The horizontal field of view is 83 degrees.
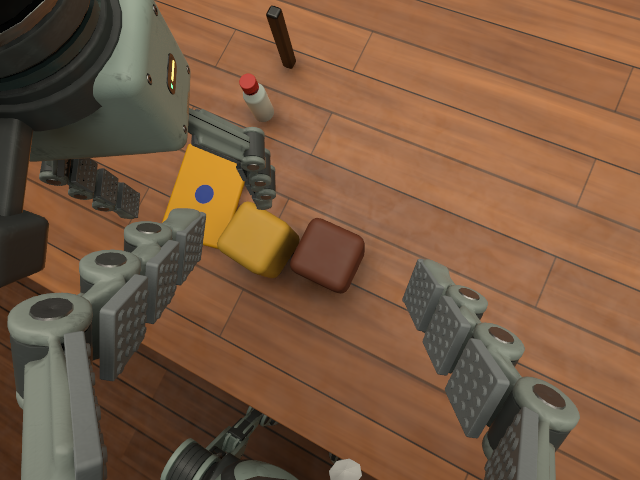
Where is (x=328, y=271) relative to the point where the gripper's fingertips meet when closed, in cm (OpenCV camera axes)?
(1.6, 3.2, 35.9)

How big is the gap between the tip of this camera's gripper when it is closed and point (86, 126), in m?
0.111

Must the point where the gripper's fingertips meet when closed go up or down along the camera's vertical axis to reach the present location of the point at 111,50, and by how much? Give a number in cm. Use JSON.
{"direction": "up", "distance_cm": 8.2}

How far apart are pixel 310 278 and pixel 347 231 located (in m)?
0.086

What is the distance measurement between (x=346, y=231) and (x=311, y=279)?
0.085m

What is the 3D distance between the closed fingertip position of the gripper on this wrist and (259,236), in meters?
0.390

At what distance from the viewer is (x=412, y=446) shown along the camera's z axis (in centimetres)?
55.6

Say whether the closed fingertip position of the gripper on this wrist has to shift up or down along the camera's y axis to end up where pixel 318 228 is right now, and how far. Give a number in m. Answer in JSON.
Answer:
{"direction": "up", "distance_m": 0.029}

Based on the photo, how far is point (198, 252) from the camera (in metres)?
0.151

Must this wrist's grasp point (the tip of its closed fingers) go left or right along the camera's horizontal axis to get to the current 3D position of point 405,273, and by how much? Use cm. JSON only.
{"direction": "right", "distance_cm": 14.7}

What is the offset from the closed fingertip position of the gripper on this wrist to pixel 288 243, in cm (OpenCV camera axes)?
(-4.5, -0.7, 41.1)

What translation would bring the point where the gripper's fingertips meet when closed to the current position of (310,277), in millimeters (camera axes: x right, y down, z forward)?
(-9, 41, 366)

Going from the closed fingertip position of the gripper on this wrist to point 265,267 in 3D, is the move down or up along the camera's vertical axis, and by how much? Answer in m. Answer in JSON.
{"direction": "down", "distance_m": 0.028}

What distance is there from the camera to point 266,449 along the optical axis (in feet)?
4.198

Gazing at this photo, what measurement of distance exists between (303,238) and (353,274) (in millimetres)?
99

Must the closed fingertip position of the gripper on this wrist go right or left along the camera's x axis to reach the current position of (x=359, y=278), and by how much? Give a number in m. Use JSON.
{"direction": "right", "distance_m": 0.071}

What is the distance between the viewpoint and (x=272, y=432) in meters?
1.287

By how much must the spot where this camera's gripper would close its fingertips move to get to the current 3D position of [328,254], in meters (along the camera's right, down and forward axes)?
(0.016, 0.008, 0.363)

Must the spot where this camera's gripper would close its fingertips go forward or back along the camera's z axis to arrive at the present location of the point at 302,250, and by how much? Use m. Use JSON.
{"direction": "forward", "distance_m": 0.369}

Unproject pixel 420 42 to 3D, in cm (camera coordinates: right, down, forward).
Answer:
(18.7, -36.7, 67.2)
